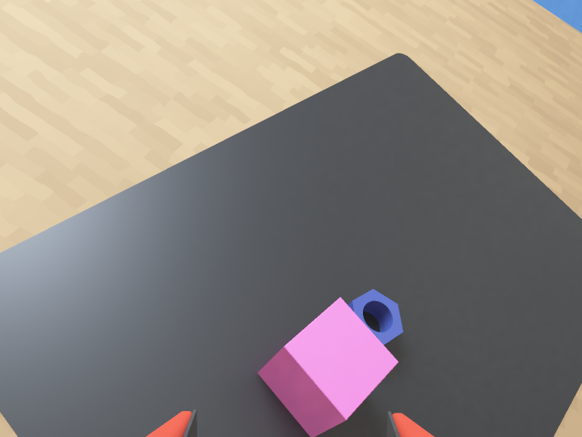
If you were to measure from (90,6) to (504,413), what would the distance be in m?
0.416

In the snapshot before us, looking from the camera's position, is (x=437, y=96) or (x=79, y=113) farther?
(x=437, y=96)

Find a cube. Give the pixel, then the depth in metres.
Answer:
[328,369], 0.266 metres

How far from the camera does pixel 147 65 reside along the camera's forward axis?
0.395 meters

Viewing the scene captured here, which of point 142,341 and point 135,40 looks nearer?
point 142,341

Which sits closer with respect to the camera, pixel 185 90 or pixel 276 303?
pixel 276 303

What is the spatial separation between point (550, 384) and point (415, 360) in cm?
10.7

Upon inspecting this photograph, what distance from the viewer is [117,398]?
26.8 centimetres

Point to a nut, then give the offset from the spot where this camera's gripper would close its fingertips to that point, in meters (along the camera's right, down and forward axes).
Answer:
(381, 313), offset (0.058, 0.008, 0.207)

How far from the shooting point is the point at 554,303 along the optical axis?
410 mm

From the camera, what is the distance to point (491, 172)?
46.9 centimetres

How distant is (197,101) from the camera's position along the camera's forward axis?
1.291 feet

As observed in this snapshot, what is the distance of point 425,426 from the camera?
0.318 meters

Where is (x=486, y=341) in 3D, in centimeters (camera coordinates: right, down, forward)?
(13.5, 8.5, 36.8)

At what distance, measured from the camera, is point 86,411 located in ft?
0.853

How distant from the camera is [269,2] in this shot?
19.25 inches

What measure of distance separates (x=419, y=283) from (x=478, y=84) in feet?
0.865

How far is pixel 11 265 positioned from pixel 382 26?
1.347 feet

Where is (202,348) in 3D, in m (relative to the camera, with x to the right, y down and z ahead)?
(-0.049, 0.072, 0.296)
